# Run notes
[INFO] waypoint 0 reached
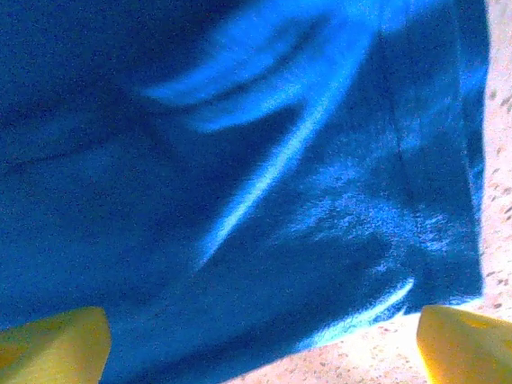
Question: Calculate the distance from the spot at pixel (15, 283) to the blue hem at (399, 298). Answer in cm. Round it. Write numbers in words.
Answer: Fourteen centimetres

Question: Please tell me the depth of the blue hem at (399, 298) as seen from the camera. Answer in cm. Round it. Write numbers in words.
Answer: Fifteen centimetres

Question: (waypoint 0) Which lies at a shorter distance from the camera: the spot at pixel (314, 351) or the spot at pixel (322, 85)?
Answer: The spot at pixel (322, 85)

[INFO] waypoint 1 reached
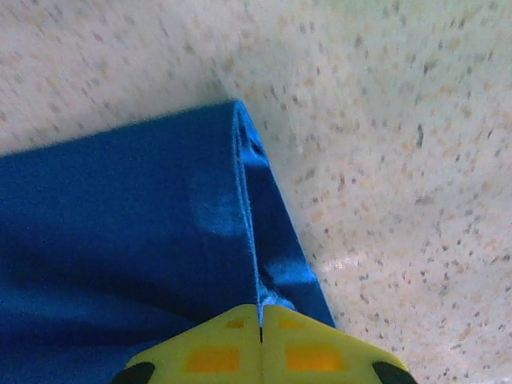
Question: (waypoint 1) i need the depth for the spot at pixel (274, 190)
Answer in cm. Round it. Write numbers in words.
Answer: Thirteen centimetres

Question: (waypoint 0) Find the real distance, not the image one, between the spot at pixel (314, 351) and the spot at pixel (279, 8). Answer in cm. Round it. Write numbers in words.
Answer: Fourteen centimetres

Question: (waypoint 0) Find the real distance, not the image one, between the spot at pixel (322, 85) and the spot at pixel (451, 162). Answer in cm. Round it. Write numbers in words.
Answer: Five centimetres

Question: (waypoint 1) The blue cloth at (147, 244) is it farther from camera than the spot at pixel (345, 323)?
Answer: No

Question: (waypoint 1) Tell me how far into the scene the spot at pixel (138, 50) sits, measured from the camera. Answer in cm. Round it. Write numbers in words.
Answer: Twelve centimetres

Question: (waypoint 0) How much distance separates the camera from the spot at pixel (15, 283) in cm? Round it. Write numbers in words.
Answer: Twelve centimetres

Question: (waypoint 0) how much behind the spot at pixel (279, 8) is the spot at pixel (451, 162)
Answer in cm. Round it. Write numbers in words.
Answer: Three centimetres

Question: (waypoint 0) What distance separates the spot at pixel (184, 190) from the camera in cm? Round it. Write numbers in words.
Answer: Eleven centimetres

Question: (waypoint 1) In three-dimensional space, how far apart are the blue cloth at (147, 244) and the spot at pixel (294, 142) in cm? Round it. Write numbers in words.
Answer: Seven centimetres

